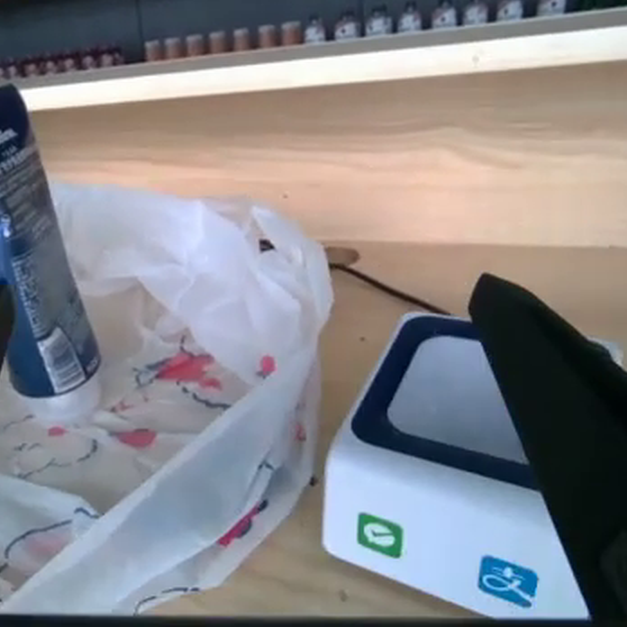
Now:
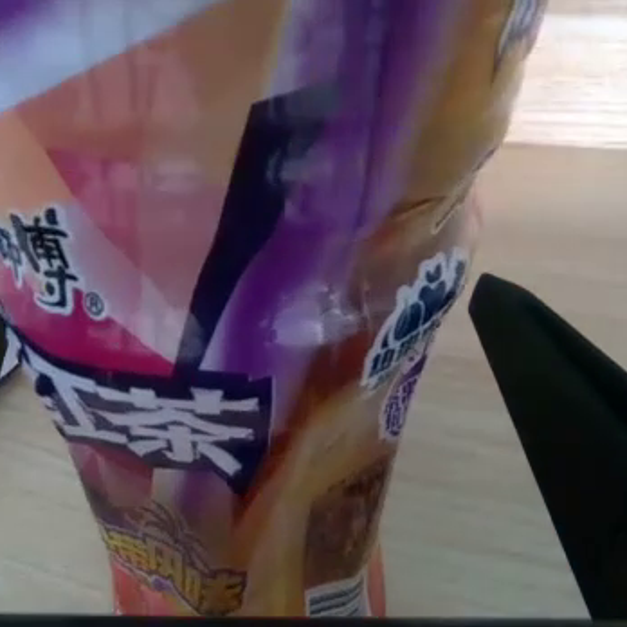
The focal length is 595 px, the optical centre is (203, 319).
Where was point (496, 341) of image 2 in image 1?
on the gripper
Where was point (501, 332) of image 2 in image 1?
on the gripper
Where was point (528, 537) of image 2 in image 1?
out of view
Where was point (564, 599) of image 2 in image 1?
out of view
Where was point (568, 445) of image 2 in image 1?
on the gripper
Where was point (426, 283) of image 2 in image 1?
out of view
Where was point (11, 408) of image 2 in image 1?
hidden
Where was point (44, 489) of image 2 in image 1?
out of view
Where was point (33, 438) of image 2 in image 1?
out of view
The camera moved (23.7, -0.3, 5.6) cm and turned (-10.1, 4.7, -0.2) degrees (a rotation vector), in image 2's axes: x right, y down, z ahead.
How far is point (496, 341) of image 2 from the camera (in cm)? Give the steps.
In image 1: it moves with the camera, so can't triangulate
Estimated depth ≈ 11.2 cm
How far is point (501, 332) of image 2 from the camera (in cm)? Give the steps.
In image 1: it moves with the camera, so can't triangulate
Estimated depth ≈ 11.0 cm
